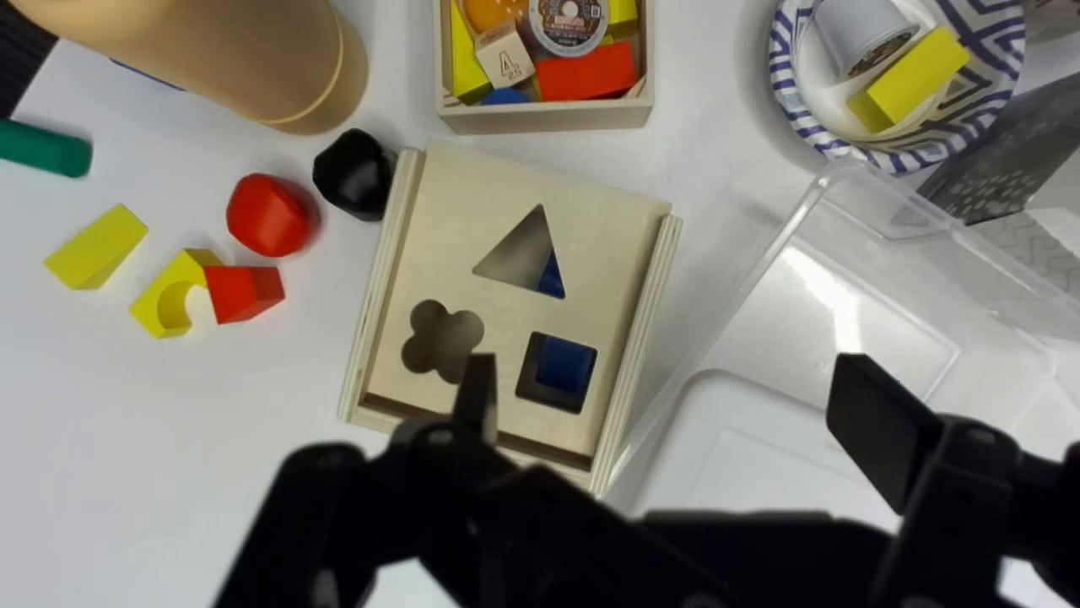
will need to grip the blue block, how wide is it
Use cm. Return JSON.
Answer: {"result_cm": 2.7}
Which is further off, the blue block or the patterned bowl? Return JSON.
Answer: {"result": "patterned bowl"}
